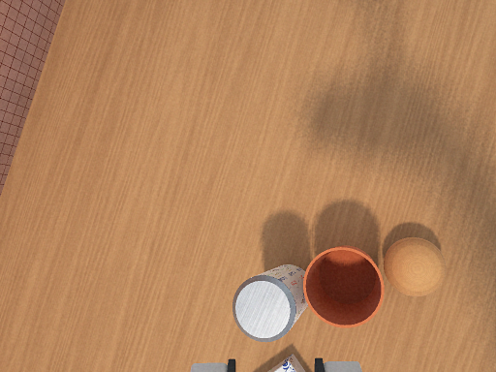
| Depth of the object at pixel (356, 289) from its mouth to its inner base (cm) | 10.2 |
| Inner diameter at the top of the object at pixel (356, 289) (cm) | 6.2 |
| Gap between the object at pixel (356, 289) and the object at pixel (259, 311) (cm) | 0.5 |
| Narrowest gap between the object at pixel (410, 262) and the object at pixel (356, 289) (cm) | 0.5 |
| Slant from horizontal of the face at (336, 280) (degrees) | 0 |
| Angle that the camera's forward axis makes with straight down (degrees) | 16 |
